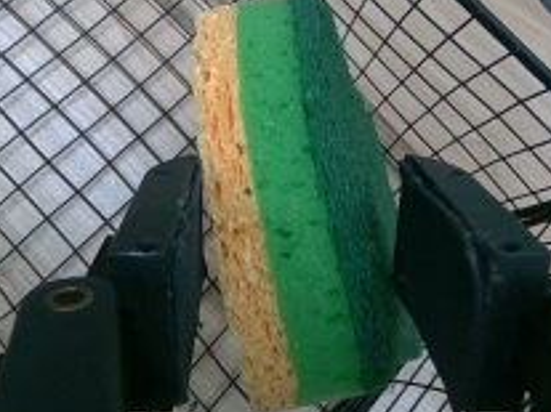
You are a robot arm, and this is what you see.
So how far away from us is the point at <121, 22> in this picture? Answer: Looks like 19 centimetres.
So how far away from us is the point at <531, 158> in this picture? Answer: Looks like 22 centimetres.
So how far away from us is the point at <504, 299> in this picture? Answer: Looks like 7 centimetres.
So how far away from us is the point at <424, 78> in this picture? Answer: Looks like 20 centimetres.
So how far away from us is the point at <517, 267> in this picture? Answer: Looks like 7 centimetres.
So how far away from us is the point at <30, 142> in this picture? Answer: Looks like 18 centimetres.
